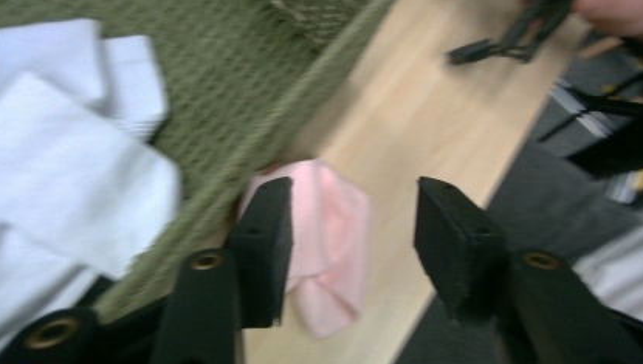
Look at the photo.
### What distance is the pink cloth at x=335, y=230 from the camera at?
Maybe 28 cm.

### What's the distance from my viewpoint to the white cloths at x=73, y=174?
The white cloths at x=73, y=174 sits about 20 cm away.

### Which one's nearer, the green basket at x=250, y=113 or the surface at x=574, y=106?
That would be the green basket at x=250, y=113.

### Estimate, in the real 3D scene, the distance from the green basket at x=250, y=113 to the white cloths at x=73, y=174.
12 cm or so.

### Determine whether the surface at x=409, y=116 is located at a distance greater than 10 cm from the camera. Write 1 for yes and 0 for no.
1

